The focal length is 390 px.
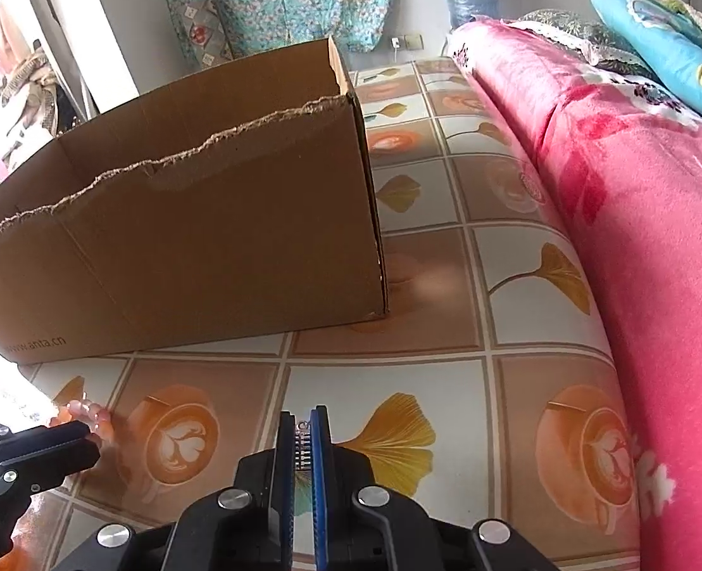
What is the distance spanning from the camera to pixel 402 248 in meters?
0.237

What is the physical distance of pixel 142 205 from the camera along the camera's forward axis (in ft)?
0.461

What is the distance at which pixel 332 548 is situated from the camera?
6.4 centimetres

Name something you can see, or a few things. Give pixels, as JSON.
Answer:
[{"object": "small silver hair clip", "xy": [302, 449]}]

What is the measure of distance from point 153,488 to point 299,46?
333 millimetres

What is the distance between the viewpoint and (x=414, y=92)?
461 mm

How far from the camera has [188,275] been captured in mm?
170

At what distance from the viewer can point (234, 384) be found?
184 millimetres

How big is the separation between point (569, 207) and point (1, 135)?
2437 millimetres

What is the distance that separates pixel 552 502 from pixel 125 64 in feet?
6.601

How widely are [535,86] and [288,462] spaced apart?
468mm

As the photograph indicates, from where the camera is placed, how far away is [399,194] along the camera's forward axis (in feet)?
0.925

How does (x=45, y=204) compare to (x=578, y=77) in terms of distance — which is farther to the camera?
(x=578, y=77)

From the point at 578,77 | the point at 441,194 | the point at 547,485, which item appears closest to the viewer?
the point at 547,485

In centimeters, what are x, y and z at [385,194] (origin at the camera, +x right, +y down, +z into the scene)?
(2.7, -6.8, 28.7)

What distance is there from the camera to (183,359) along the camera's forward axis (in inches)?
7.93

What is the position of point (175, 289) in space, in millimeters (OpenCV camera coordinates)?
(-85, 1, 176)

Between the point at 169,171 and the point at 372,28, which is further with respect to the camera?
the point at 372,28
